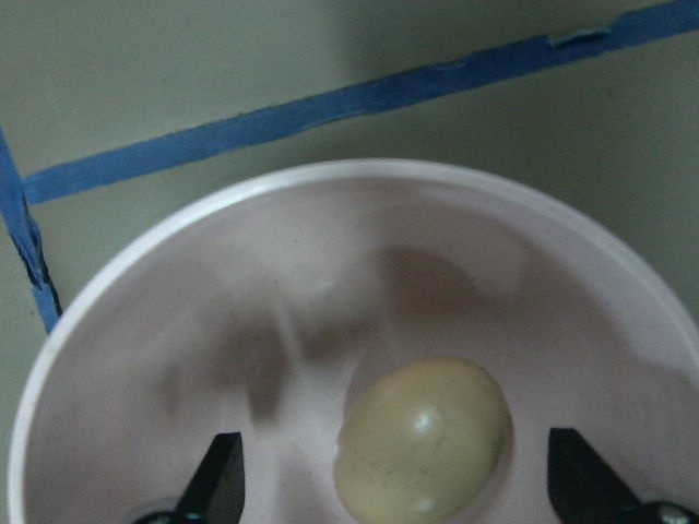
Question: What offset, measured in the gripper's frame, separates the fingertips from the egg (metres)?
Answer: right 0.006m, up 0.014m, back 0.027m

